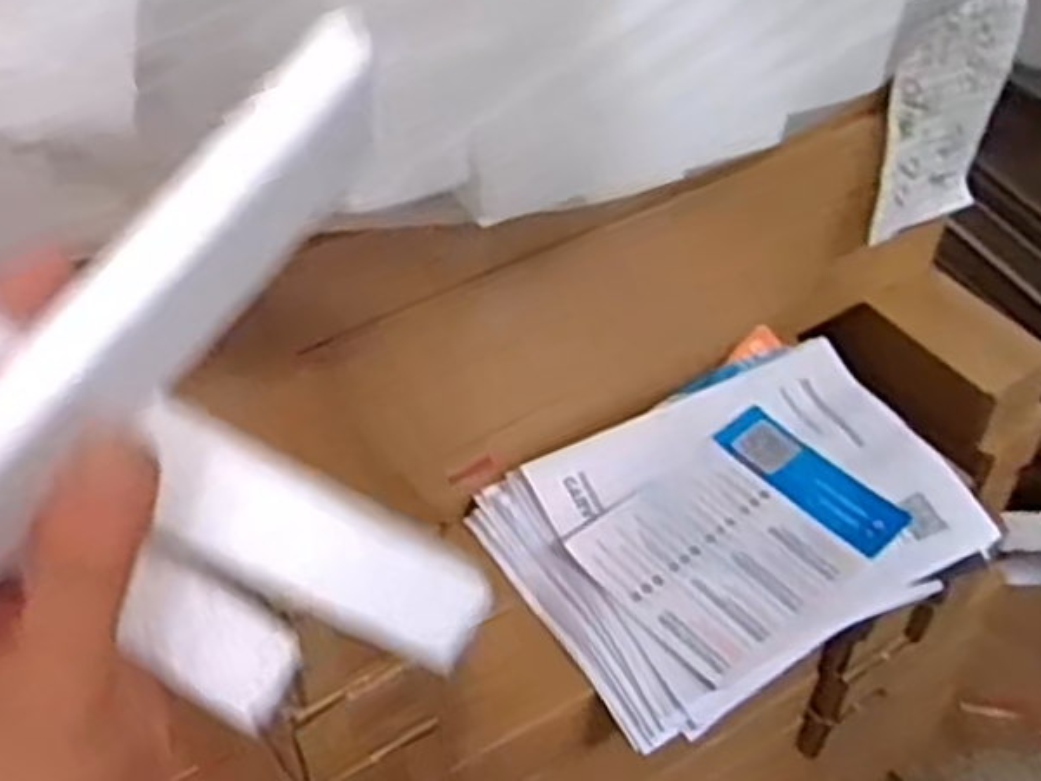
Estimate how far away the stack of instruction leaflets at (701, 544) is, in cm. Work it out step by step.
Opposite edges: (553, 635), (906, 423)
Real span ≈ 29.3 cm
Span in pixels = √((906 − 553)² + (635 − 423)²) = 412 px
Focal length ≈ 1190 px
Depth = focal length × real span / span in pixels = 1190 × 29.3 / 412 = 84.6 cm
